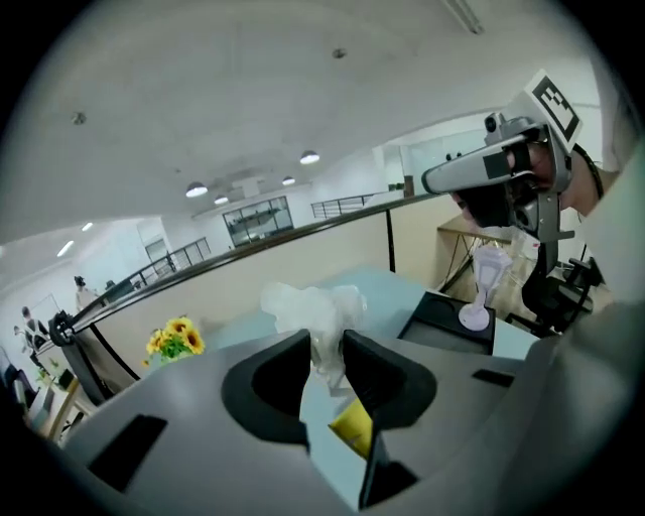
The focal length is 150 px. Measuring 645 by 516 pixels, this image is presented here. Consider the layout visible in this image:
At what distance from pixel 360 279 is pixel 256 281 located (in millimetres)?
473

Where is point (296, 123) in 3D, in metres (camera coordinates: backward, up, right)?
(-3.262, 3.536, -0.761)

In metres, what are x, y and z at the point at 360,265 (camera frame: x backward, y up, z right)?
(-0.845, -0.054, 0.197)

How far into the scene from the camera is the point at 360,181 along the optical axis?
453.0cm

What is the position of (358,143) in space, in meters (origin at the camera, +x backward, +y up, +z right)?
(-3.644, 3.148, 0.916)

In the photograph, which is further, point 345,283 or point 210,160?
point 210,160

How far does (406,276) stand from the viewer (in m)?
1.11

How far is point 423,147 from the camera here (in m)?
3.79

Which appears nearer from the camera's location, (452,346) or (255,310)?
(452,346)

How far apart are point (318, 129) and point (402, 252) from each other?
4677 mm

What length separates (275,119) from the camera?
114.29 inches

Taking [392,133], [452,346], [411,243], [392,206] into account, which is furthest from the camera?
[392,133]

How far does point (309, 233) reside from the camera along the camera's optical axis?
26.96 inches

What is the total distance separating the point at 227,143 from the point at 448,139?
6231 mm

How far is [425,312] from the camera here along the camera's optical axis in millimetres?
342

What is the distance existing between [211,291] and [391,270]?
1052 millimetres

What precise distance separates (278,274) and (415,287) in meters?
0.58

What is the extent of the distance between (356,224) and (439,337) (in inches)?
24.58

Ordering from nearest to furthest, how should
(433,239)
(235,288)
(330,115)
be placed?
(235,288) → (433,239) → (330,115)

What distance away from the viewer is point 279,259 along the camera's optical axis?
0.65m

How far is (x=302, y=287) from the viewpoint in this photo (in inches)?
28.74

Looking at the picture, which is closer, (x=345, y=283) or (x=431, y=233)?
(x=345, y=283)

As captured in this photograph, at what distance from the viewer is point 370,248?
86.9cm
